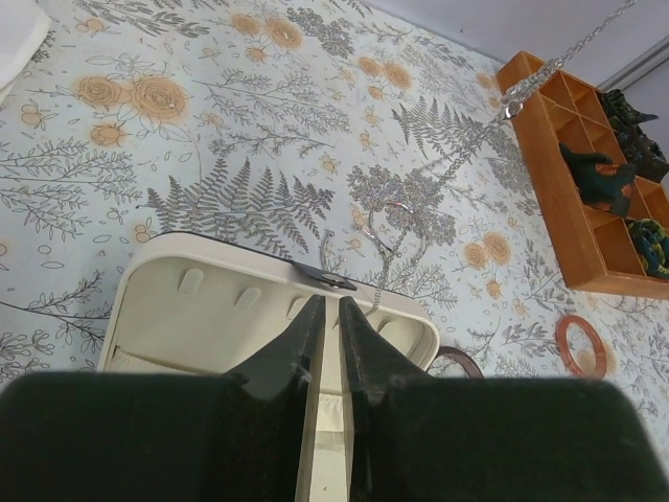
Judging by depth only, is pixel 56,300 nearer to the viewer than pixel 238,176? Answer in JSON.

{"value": true}

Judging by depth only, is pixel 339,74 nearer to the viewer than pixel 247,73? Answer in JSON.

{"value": false}

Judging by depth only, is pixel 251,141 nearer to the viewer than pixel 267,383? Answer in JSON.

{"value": false}

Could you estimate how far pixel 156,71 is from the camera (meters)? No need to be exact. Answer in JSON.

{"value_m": 0.33}

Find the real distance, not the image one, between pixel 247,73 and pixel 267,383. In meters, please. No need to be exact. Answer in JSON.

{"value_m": 0.37}

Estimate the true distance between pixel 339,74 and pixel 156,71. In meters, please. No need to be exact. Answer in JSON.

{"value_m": 0.19}

